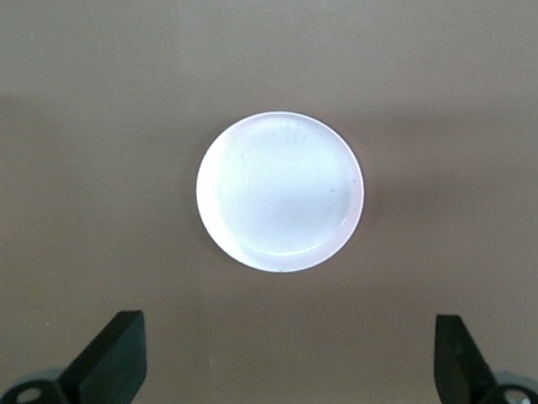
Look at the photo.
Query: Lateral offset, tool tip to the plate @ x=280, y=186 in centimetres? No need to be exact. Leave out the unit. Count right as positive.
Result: -4
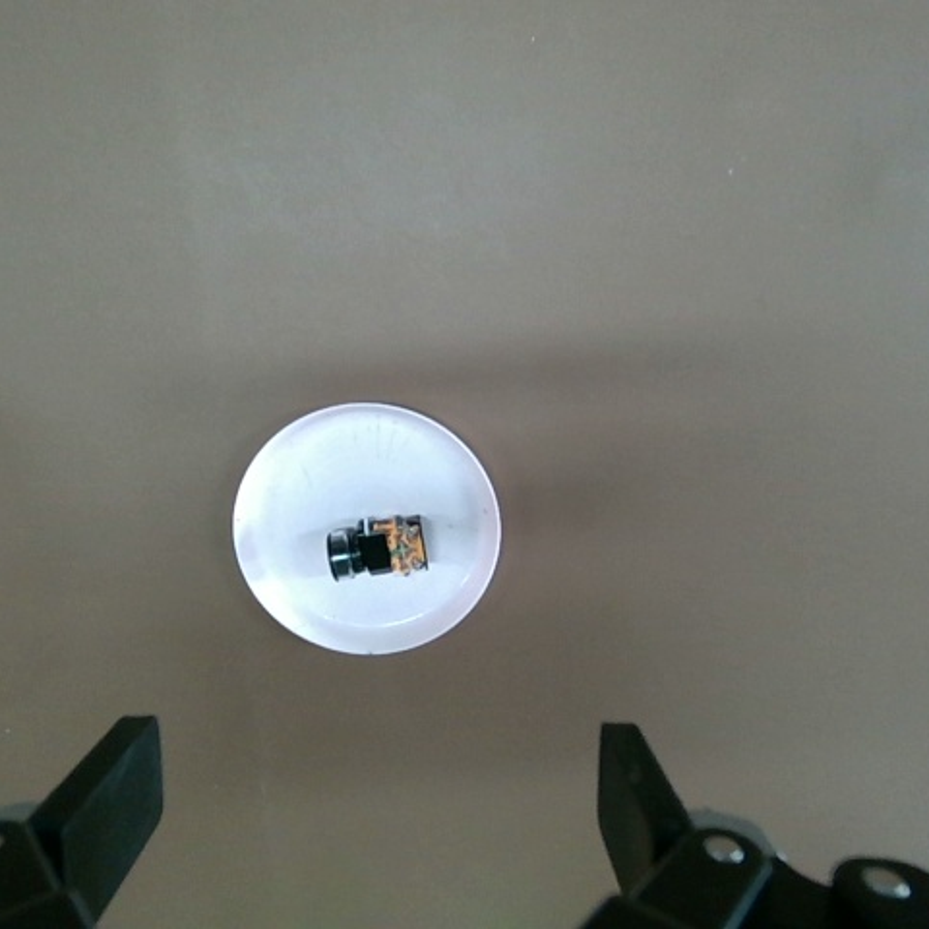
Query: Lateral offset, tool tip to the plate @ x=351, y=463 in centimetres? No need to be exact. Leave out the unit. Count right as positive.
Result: -5
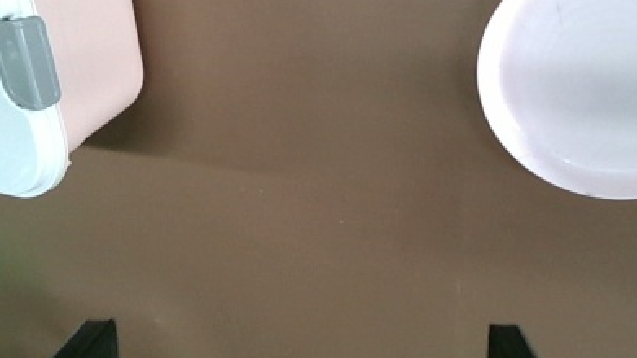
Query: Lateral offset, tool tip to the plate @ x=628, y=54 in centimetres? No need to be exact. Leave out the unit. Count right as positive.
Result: 20
